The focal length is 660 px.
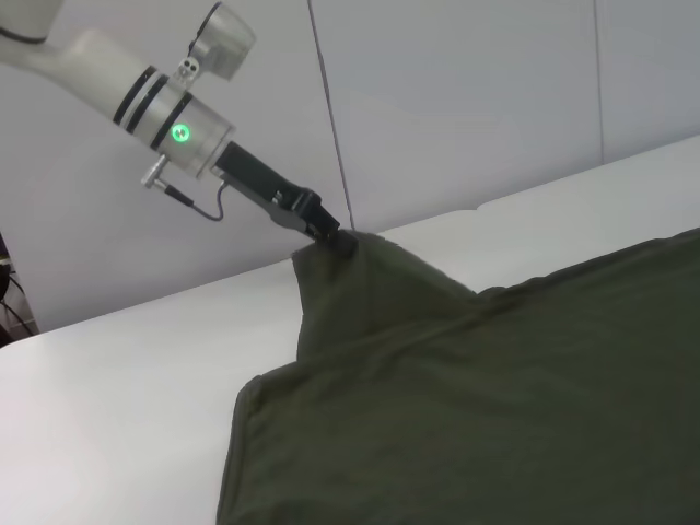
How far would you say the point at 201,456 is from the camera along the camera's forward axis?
0.47 metres

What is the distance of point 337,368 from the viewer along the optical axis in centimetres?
52.6

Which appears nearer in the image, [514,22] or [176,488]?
[176,488]

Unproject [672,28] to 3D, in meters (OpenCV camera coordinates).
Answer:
(0.443, -0.331, 0.939)

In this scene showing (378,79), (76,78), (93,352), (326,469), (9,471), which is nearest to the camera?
(326,469)

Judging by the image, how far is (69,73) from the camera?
0.58 metres

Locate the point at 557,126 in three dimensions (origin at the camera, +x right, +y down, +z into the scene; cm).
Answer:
(28.2, -19.4, 93.8)

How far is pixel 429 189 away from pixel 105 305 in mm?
446

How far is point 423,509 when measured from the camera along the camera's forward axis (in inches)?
14.40

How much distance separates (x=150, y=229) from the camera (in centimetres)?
81.2

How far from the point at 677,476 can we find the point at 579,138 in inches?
27.02

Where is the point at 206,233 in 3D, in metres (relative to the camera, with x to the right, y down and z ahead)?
(-0.190, -0.039, 0.835)

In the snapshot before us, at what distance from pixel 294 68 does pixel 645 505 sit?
62.4 centimetres

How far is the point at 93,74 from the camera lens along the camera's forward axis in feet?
1.91

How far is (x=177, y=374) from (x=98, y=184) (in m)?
0.30

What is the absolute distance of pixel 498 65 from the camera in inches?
34.62

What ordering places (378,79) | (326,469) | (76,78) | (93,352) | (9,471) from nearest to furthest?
(326,469) < (9,471) < (76,78) < (93,352) < (378,79)

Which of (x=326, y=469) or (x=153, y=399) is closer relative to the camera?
(x=326, y=469)

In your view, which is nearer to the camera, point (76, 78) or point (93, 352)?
point (76, 78)

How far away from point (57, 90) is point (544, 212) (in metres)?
0.58

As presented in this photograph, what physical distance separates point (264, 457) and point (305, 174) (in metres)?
0.47

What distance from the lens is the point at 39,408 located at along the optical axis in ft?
1.93

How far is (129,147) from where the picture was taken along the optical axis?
2.539 feet
